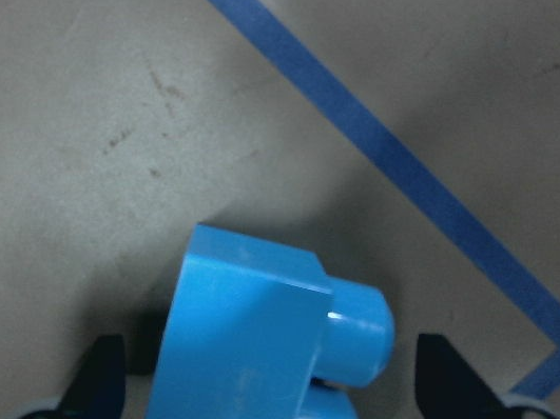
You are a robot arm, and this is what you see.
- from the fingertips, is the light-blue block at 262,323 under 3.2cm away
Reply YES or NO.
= NO
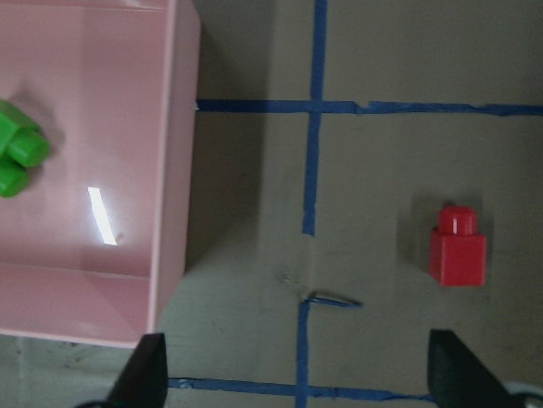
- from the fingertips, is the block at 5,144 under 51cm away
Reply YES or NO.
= YES
